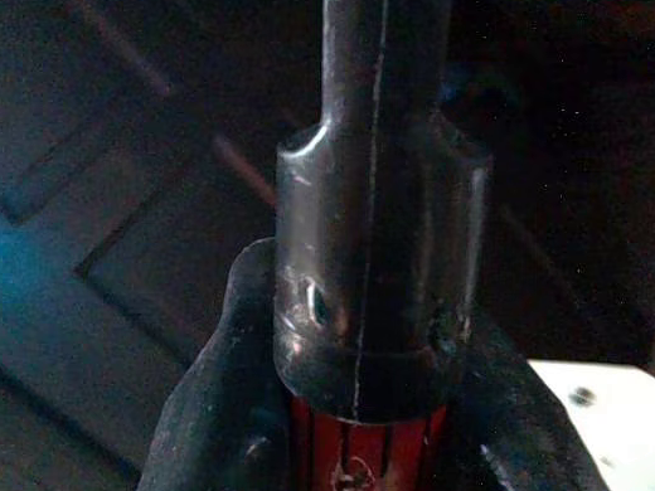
<question>Say the depth of the point at column 377, row 175.</question>
<answer>6 cm.</answer>
<question>How far back from the lens is the point at column 268, row 403?</question>
<answer>6 cm.</answer>
<question>Identify whichever of the point at column 241, row 266 and the point at column 175, row 460 lies farther from the camera.</question>
<answer>The point at column 241, row 266.</answer>
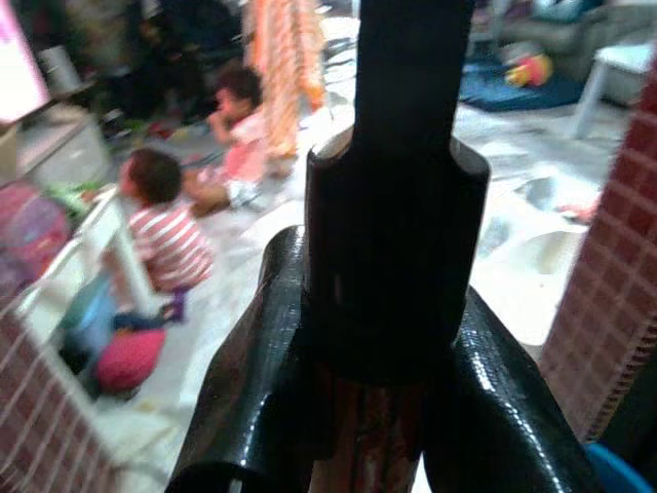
<question>Say the depth of the point at column 85, row 462.</question>
<answer>72 cm.</answer>
<question>How far back from the lens is the point at column 485, row 309?</question>
<answer>7 cm.</answer>
<question>Identify whichever of the point at column 368, row 426 and the point at column 117, row 353 lies farther from the camera.</question>
<answer>The point at column 117, row 353.</answer>
